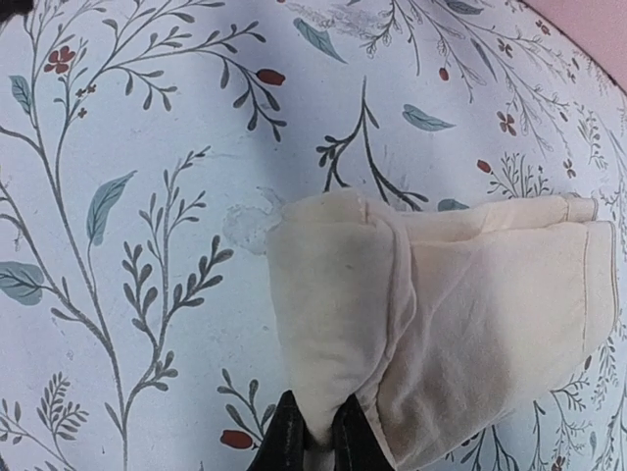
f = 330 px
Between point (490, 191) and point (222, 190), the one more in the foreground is point (222, 190).
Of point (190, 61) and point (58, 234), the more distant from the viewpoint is point (190, 61).
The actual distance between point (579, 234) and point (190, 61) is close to 177 mm.
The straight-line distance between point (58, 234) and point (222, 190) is 62 mm.
